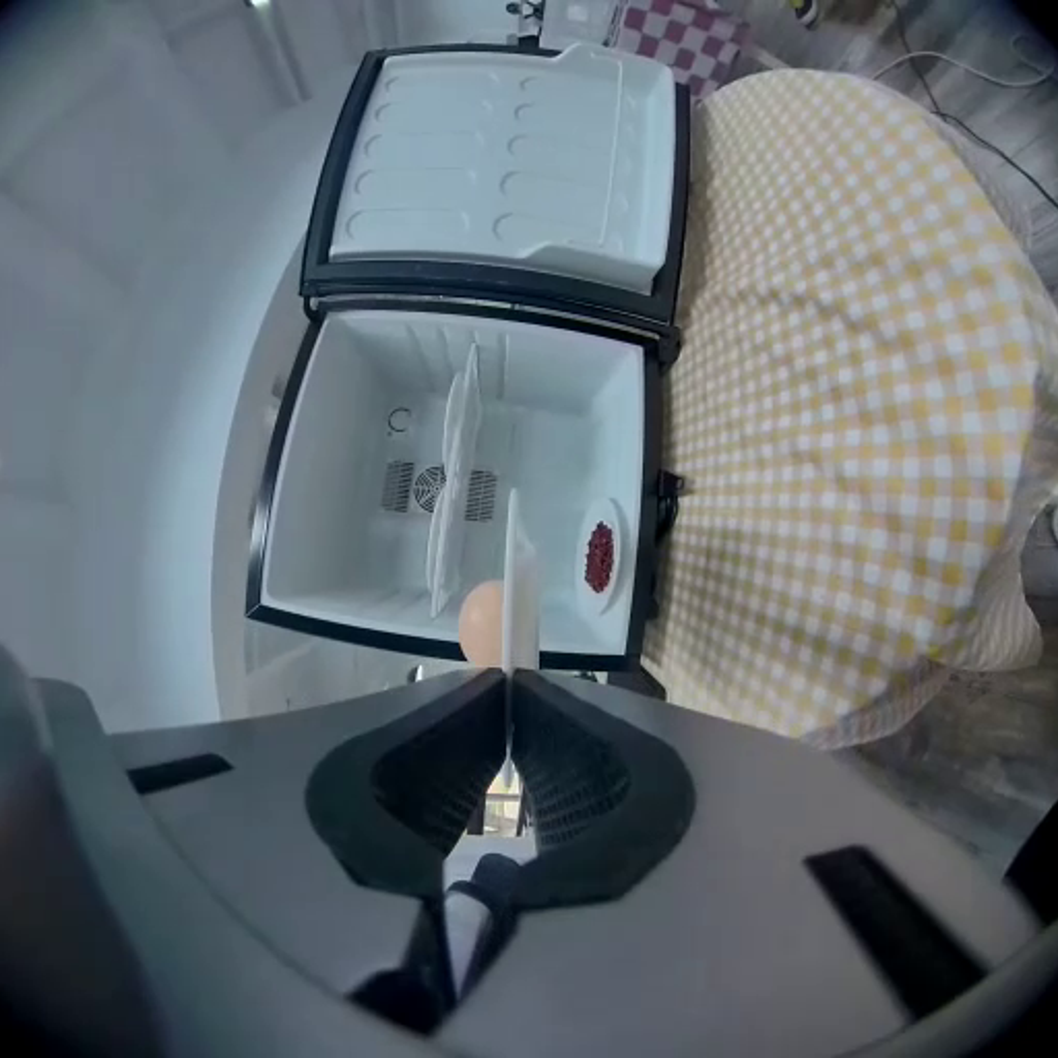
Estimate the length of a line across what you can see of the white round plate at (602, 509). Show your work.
Physical size ≈ 14.6 cm
Opposite edges: (599, 501), (599, 612)
Size in the image = 612 - 501 = 111 px
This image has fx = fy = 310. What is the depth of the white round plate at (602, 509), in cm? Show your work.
Depth = focal length · physical size / size in the image = 310 · 14.6 / 111 = 40.8 cm
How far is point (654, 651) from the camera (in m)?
0.362
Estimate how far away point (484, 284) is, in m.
0.290
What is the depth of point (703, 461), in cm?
30.1
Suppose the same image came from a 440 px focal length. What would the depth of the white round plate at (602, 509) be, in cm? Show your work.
Depth = focal length · physical size / size in the image = 440 · 14.6 / 111 = 57.9 cm
